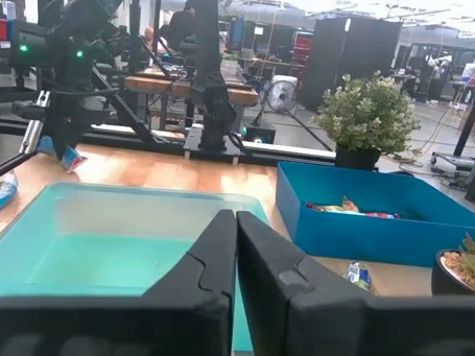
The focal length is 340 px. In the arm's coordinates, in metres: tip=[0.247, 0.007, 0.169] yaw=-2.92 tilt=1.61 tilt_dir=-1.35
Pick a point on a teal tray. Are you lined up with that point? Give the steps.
Teal tray: pixel (96, 240)
Going straight down, the gripper lands: below the picture
Offset right in the picture ≈ -0.128 m
Offset up in the picture ≈ 0.277 m
Picture right, in the arm's axes = (cos(yaw), sin(yaw)) = (cos(-2.92), sin(-2.92)) = (-0.976, -0.220)
Picture up, in the arm's axes = (-sin(yaw), cos(yaw)) = (0.220, -0.976)
Move = offset right × picture right + offset up × picture up = -0.128 × (-0.976, -0.220) + 0.277 × (0.220, -0.976) = (0.186, -0.242) m
Goal = tip + move = (0.247, 0.007) + (0.186, -0.242) = (0.433, -0.235) m
Distance to move = √(0.186² + (-0.242)²) = 0.305 m
Lined up (within 0.02 m)? 0.305 ≥ 0.02, so no
